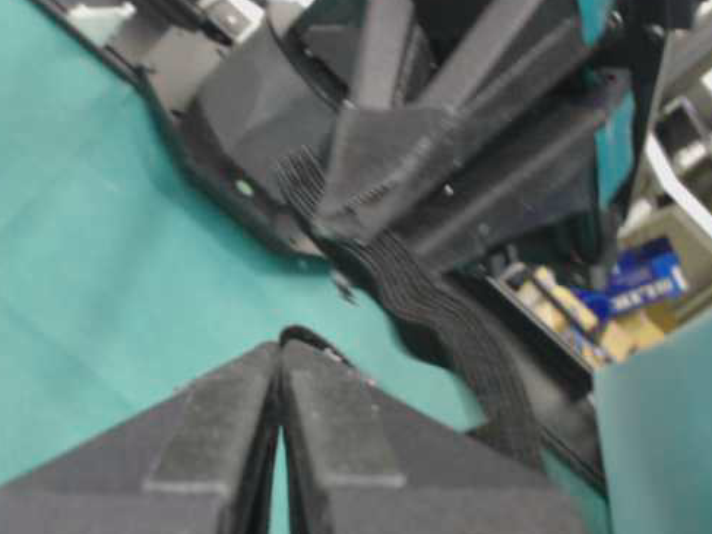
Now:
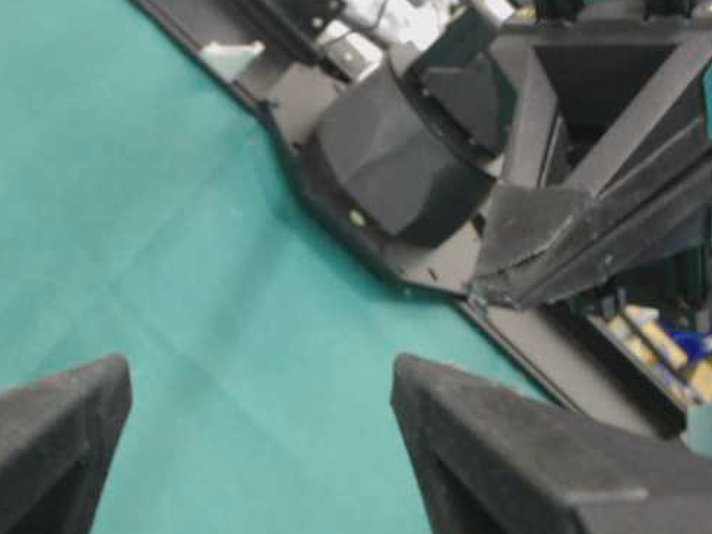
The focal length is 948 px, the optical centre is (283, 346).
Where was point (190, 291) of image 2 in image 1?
[61, 272]
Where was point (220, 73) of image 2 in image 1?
[90, 38]
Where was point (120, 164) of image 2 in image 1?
out of view
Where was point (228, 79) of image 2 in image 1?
[99, 44]
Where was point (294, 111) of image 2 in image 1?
[173, 77]
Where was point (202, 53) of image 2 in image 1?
[69, 16]
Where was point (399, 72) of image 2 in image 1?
[280, 31]
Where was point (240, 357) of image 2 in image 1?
[119, 341]
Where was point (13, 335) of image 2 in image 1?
out of view
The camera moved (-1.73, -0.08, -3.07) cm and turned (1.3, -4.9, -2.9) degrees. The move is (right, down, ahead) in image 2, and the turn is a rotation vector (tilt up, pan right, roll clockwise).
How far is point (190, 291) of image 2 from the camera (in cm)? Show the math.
Same point in image 1: (61, 272)
Lens distortion: small
Corrected for the turn = (61, 272) rotated by (-1.3, 4.9, 2.9) degrees = (149, 286)
Disparity in x = 149 - 190 = -41 px
Pixels from centre = 149 - 283 = -134 px
Depth = (focal length · move right - pixels from centre · move ahead) / disparity = (948 · (-1.73) - (-134) · (-3.07)) / (-41) = (-1640.04 - 411.38) / (-41) = -2051.42 / (-41) = 50.0 cm
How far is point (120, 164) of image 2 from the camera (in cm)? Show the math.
Same point in image 1: out of view, so can't triangulate
Depth ≈ 51.6 cm
